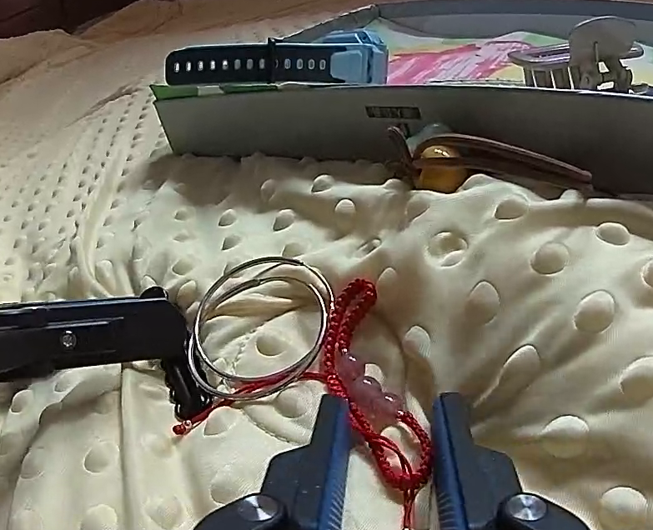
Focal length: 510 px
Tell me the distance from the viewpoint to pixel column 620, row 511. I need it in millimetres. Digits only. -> 79
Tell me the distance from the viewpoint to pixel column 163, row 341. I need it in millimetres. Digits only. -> 145
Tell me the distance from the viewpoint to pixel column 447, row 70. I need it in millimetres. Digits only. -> 299
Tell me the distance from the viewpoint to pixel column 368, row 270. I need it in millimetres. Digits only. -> 145
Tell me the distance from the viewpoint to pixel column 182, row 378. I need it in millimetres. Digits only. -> 137
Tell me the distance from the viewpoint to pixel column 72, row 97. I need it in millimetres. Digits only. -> 586
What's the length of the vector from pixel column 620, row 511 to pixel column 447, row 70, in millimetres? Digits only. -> 279
